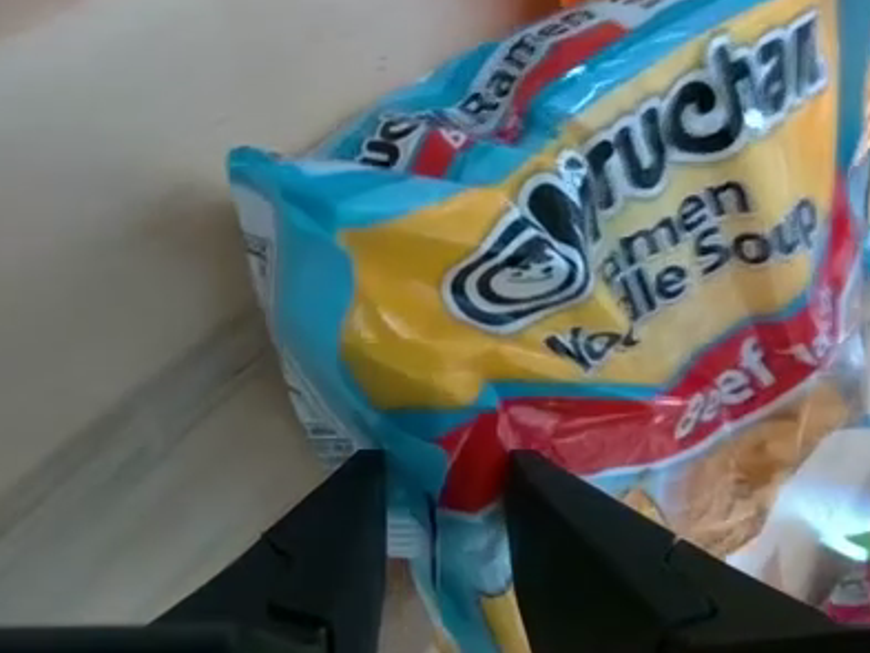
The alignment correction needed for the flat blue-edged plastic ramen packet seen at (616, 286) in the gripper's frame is 25 mm right and 29 mm up.
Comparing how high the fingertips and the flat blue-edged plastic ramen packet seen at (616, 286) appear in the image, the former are lower.
